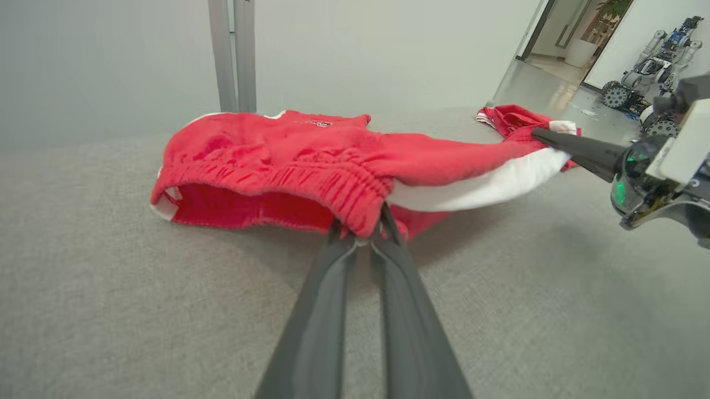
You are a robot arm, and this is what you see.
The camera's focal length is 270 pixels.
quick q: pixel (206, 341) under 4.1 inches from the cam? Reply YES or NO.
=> NO
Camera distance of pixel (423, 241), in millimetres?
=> 229 millimetres
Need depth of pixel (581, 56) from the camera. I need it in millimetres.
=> 4077 millimetres
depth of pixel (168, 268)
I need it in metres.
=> 0.169 metres
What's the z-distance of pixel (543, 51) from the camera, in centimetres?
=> 417.5 centimetres
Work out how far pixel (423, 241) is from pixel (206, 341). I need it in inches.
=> 6.6 inches
